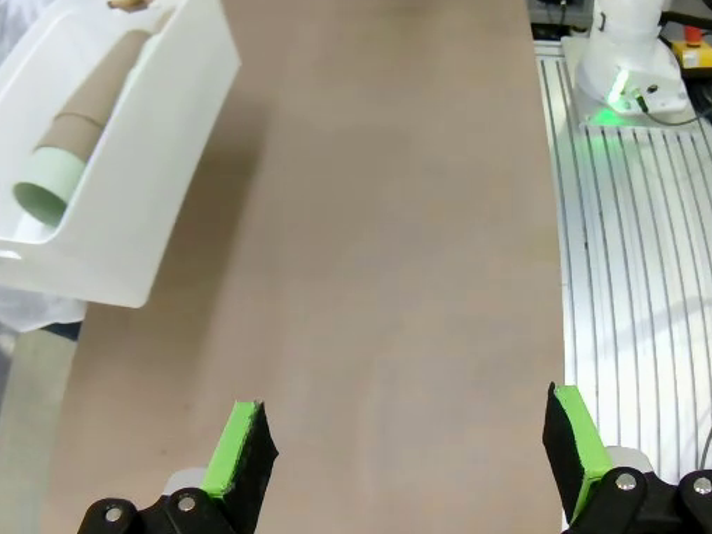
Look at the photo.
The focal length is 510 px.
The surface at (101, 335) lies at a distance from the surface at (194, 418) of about 18.1 centimetres.
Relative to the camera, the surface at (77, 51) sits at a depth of 51.4 centimetres.
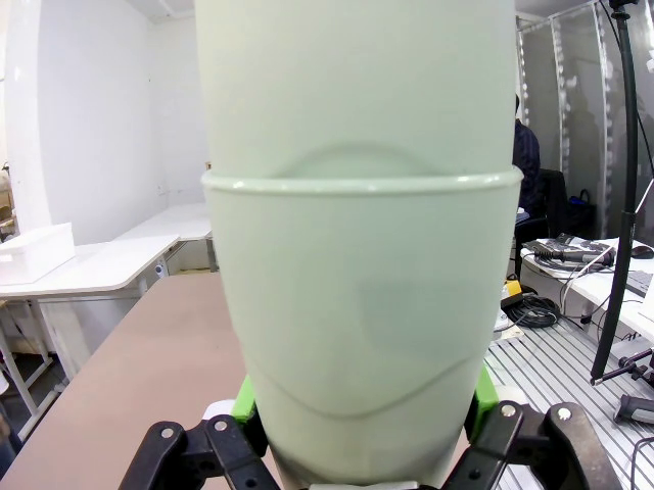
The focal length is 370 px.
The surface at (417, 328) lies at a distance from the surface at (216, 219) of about 4.6 centimetres.
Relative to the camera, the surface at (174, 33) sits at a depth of 281.5 centimetres.
